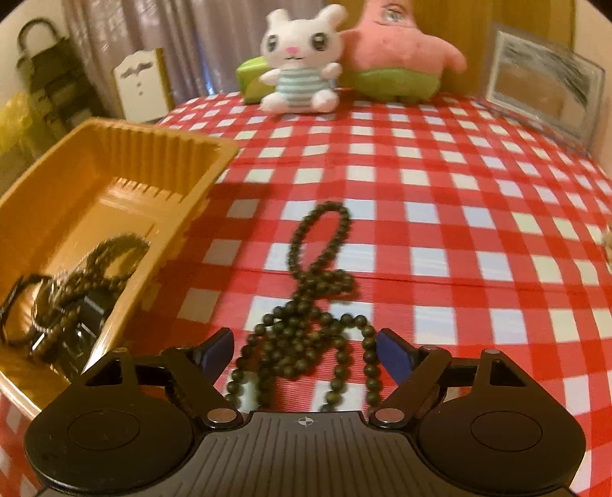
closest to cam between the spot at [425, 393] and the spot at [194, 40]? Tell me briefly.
The spot at [425, 393] is closer.
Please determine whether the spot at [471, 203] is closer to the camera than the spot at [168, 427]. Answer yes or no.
no
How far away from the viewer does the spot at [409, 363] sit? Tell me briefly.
About 9.5 cm from the camera.
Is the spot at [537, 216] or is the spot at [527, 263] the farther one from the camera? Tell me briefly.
The spot at [537, 216] is the more distant one.
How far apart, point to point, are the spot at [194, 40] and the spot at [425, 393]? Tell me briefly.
approx 167.3 cm
